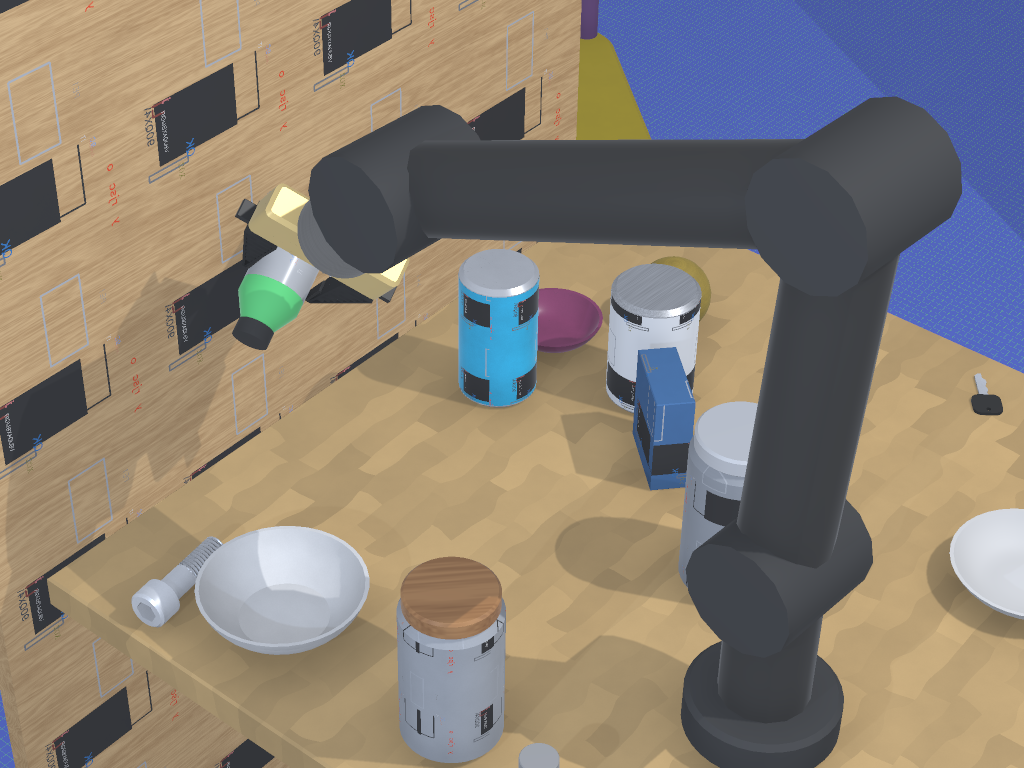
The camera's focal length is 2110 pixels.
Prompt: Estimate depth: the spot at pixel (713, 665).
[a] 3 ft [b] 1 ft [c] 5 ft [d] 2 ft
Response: c

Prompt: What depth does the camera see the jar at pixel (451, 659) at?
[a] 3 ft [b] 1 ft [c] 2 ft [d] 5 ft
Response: d

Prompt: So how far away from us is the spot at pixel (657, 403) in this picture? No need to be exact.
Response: 5 ft

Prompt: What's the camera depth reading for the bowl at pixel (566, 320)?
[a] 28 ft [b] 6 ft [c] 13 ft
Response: b

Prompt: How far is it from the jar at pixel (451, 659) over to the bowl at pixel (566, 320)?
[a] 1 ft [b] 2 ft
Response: b

